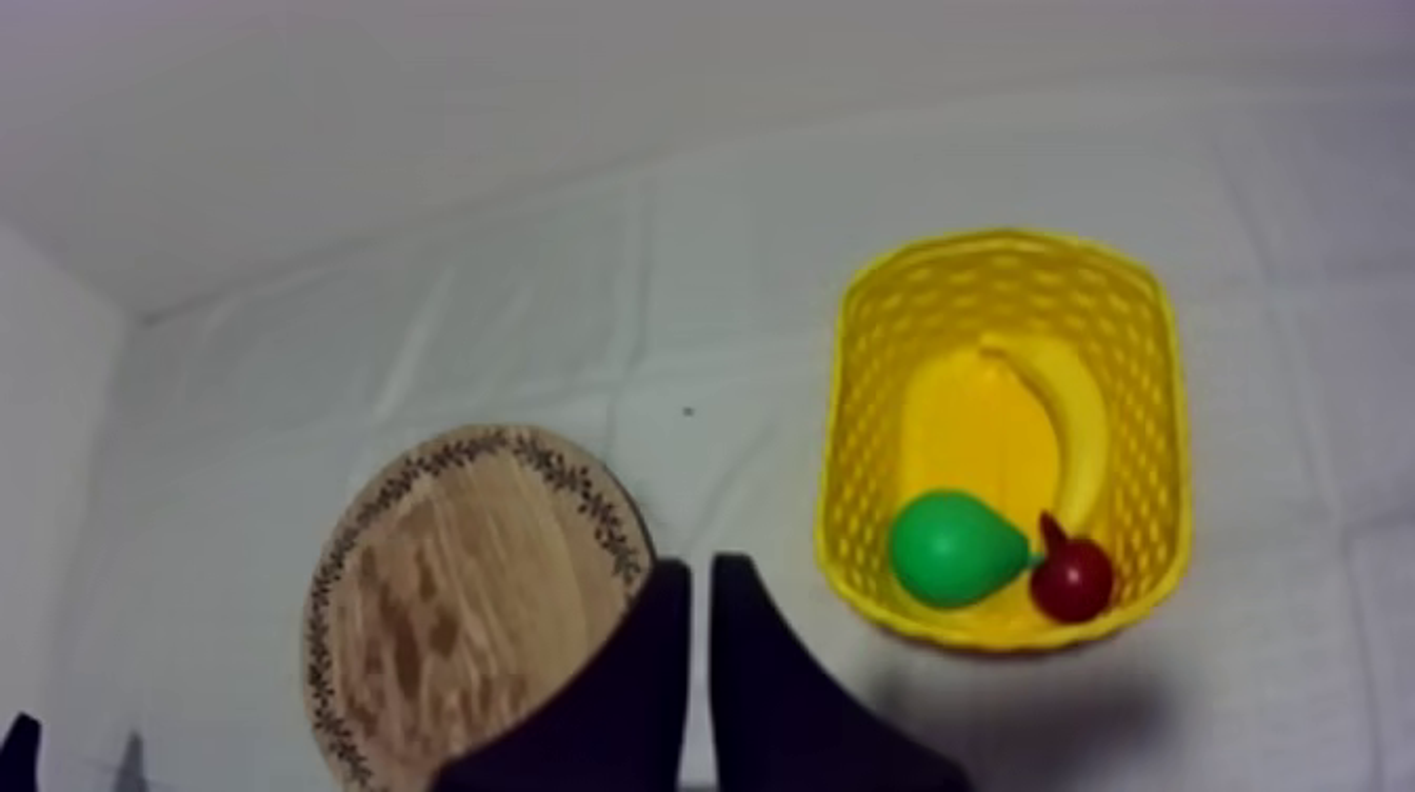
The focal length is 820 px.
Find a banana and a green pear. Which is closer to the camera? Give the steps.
Banana: pixel (1062, 430), depth ≈ 44.8 cm
Green pear: pixel (952, 550), depth ≈ 40.0 cm
Comparison: 40.0 < 44.8
Closer: green pear
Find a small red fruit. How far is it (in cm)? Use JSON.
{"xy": [1070, 576], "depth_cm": 38.9}
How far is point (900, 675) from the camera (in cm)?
43.3
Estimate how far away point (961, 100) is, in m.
0.622
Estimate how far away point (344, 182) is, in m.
0.716
